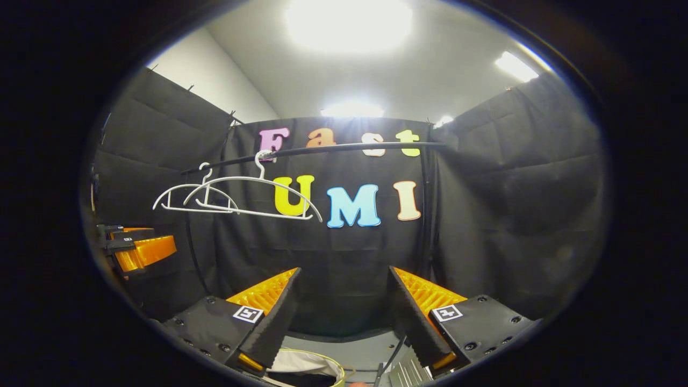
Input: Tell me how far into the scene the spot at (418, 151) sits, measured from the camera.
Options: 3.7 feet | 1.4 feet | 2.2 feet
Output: 3.7 feet
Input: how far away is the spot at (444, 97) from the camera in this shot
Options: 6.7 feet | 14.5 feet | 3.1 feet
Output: 6.7 feet
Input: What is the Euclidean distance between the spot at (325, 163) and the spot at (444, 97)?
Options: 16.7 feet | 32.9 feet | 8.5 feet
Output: 8.5 feet
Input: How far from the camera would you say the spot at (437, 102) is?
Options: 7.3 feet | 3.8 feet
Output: 7.3 feet
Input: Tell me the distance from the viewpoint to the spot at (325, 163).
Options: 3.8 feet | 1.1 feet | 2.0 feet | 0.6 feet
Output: 3.8 feet
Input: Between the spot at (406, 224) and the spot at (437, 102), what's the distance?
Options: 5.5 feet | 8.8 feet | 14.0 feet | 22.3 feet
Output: 8.8 feet
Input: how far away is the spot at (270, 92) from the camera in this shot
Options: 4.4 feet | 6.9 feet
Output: 6.9 feet
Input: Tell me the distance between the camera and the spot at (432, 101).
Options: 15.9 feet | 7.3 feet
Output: 7.3 feet
